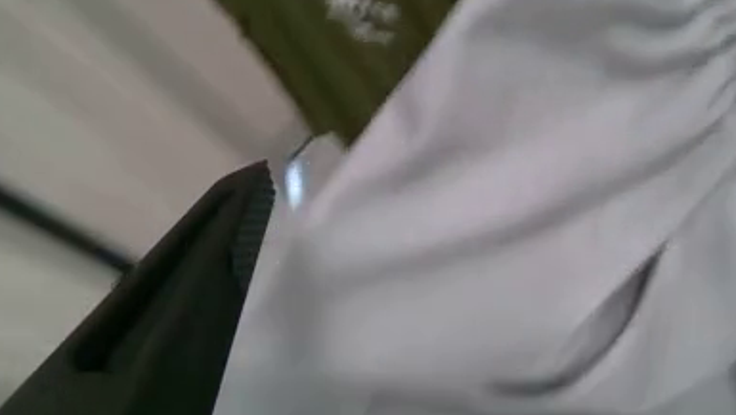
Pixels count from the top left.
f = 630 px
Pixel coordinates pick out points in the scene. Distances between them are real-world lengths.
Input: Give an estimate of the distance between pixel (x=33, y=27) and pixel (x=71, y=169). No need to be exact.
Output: The 3D distance between pixel (x=33, y=27) and pixel (x=71, y=169) comes to 0.3 m.
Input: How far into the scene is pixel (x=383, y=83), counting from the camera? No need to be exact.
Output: The camera is separated from pixel (x=383, y=83) by 0.8 m.
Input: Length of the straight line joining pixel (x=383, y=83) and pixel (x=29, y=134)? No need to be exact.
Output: The straight-line distance between pixel (x=383, y=83) and pixel (x=29, y=134) is 0.9 m.
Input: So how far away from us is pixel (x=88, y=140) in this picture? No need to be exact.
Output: Along the camera's viewing axis, pixel (x=88, y=140) is 1.4 m out.
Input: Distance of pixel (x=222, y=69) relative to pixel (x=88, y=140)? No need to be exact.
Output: Straight-line distance, pixel (x=88, y=140) to pixel (x=222, y=69): 0.3 m.
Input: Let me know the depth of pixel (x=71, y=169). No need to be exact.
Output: Relative to the camera, pixel (x=71, y=169) sits at a depth of 1.4 m.
